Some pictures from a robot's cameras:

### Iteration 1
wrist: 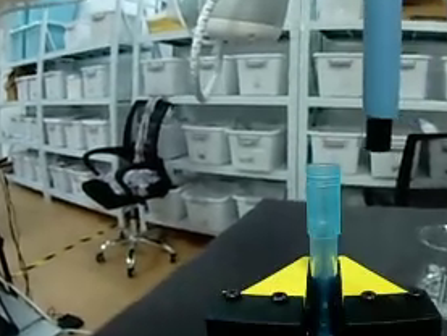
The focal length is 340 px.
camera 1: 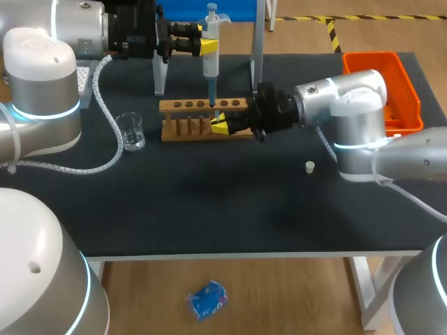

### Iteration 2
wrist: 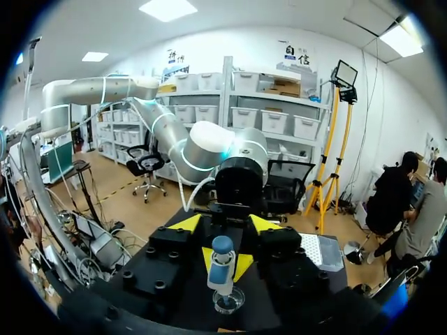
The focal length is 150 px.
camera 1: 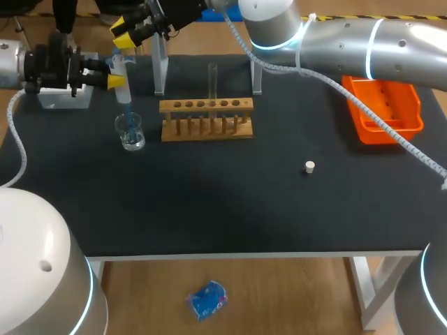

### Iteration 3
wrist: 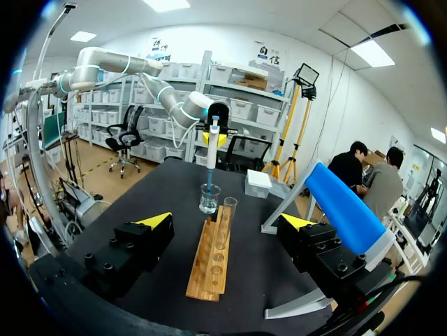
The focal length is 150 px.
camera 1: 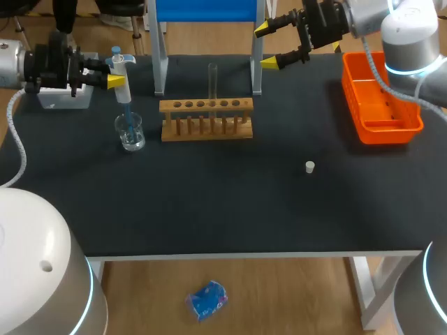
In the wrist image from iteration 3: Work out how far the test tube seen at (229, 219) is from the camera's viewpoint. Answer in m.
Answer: That's 0.23 m.
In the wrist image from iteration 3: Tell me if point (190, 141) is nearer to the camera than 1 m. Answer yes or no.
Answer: no
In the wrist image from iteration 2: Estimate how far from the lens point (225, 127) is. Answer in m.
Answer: I'd say 1.62 m.
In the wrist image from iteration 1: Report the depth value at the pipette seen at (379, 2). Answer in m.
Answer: It's roughly 0.08 m from the lens.
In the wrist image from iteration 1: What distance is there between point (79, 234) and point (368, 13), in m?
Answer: About 2.66 m, straight-line.
